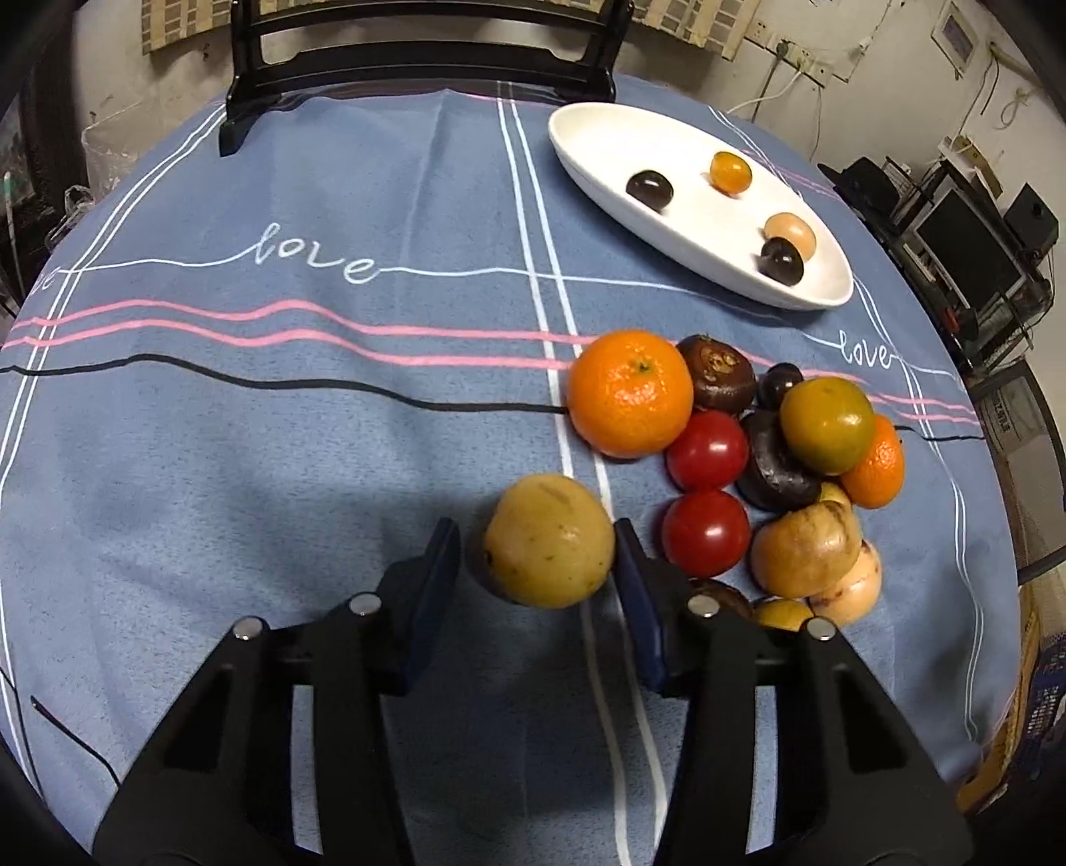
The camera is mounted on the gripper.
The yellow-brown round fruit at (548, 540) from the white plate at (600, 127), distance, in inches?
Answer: 12.8 in
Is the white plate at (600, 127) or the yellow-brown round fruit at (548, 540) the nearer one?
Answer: the yellow-brown round fruit
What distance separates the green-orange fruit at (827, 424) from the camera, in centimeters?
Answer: 12.1 cm
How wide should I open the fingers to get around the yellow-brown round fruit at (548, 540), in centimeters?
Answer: 3.6 cm
